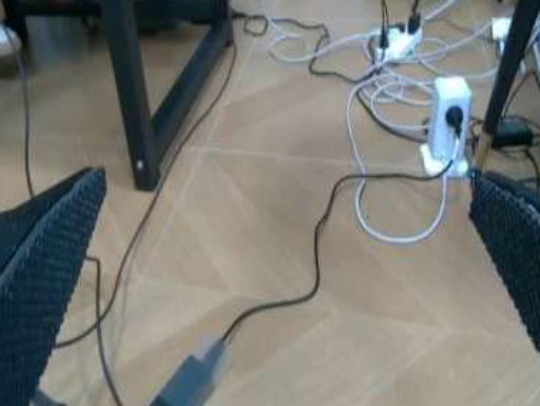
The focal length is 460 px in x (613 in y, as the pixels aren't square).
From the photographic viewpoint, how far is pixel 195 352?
31.65 inches

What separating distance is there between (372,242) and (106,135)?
788 mm

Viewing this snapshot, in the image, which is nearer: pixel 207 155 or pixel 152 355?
pixel 152 355

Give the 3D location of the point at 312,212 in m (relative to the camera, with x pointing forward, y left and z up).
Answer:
(1.031, -0.095, -0.014)

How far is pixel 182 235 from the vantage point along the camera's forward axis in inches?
39.45

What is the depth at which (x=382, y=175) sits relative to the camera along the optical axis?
1.106m

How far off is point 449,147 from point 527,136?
24.2 cm

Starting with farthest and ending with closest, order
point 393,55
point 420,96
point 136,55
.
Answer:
point 393,55
point 420,96
point 136,55

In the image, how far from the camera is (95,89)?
59.13 inches

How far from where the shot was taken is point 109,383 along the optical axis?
718mm

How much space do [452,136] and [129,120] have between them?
2.385 feet

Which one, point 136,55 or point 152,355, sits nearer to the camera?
point 152,355

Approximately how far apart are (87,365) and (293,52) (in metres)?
1.073

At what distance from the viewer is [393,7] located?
180.6cm

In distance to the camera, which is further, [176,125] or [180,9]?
[180,9]

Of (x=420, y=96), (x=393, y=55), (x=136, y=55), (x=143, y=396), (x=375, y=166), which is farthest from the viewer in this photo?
(x=393, y=55)

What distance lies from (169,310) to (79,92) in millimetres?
871

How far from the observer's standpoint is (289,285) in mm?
894

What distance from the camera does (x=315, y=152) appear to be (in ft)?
3.881

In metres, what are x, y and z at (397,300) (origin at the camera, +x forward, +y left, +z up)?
(0.857, -0.234, -0.133)

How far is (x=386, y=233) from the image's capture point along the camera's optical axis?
972 mm

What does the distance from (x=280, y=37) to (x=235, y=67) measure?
0.799 feet

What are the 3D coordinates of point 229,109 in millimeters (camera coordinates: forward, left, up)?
(1354, 118, 208)
